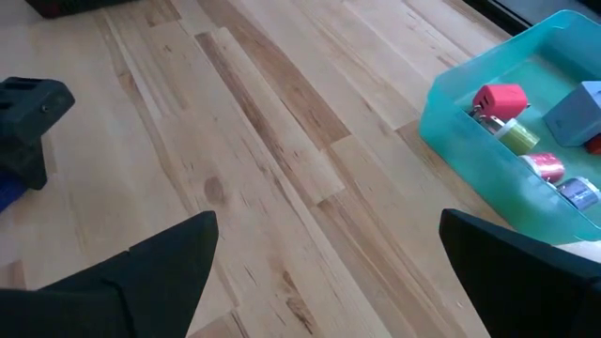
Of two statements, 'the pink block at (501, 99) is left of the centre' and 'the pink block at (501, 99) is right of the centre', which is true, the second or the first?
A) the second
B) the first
A
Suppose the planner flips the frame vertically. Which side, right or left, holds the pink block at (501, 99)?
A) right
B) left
A
